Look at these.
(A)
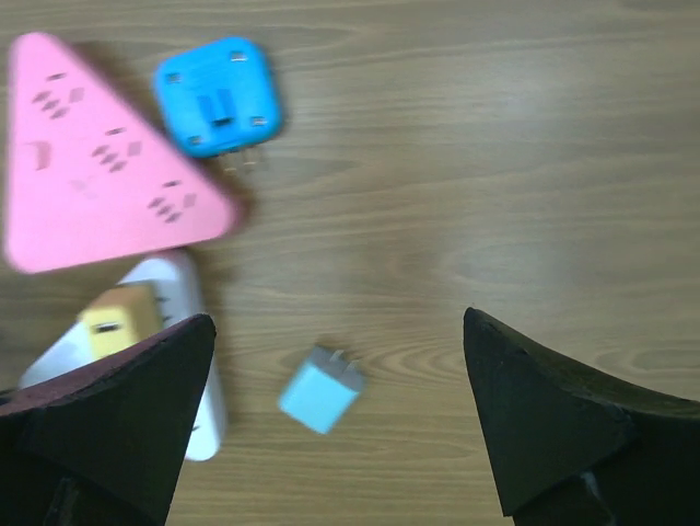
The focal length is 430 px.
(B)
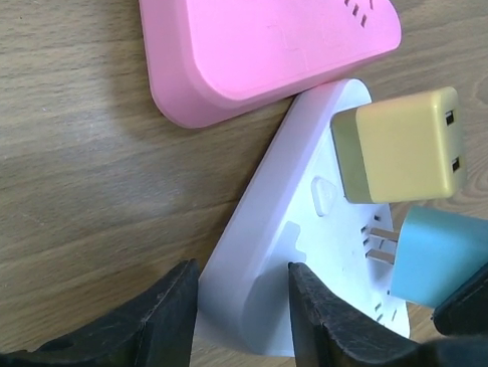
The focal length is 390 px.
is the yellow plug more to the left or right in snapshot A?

Left

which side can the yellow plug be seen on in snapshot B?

Right

